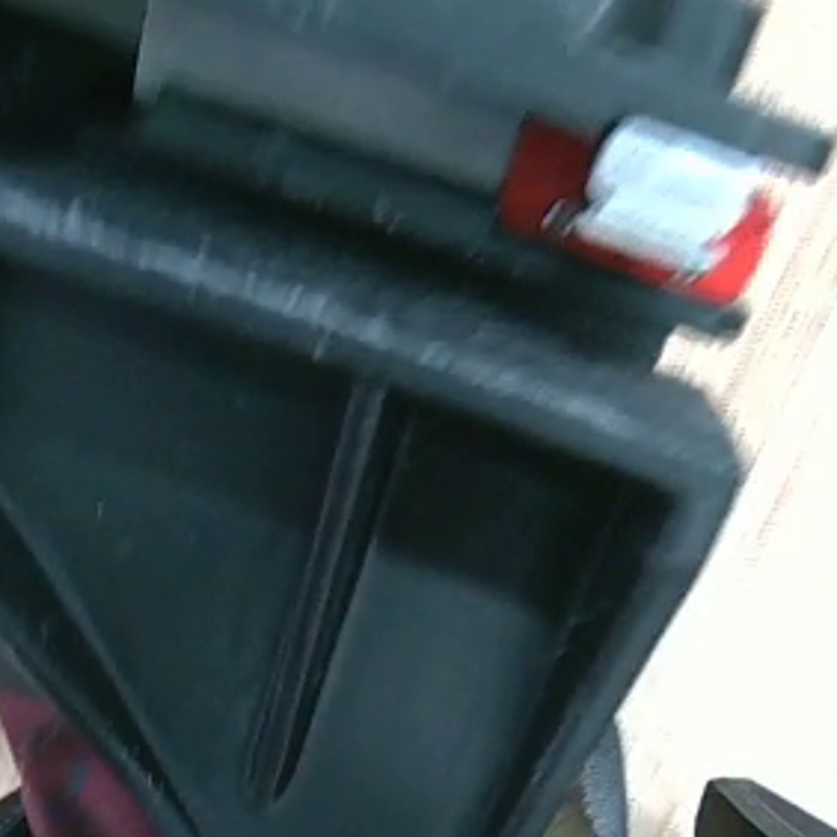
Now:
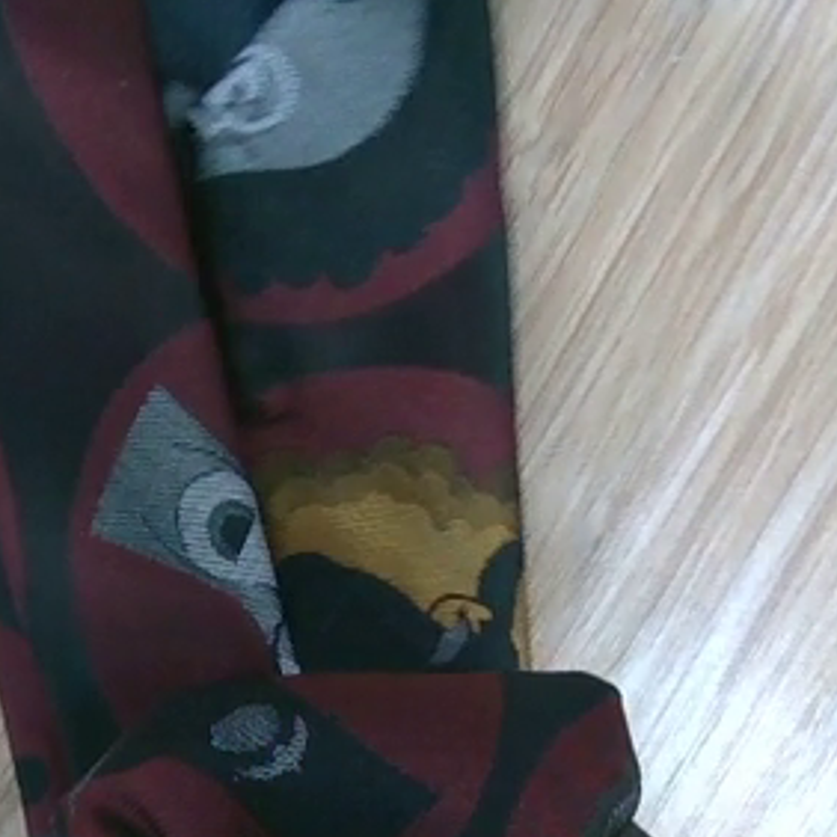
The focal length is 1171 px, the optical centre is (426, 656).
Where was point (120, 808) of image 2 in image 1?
moved
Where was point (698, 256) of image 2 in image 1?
hidden
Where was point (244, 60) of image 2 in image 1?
hidden
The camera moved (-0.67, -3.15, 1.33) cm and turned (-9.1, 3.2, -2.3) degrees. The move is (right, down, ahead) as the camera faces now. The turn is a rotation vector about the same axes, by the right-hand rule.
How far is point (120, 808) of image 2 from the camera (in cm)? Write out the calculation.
Same point in image 1: it moved, so can't triangulate
Depth by eye ≈ 10.6 cm
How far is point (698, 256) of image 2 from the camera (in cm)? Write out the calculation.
Same point in image 1: hidden, so can't triangulate
Depth by eye ≈ 14.9 cm
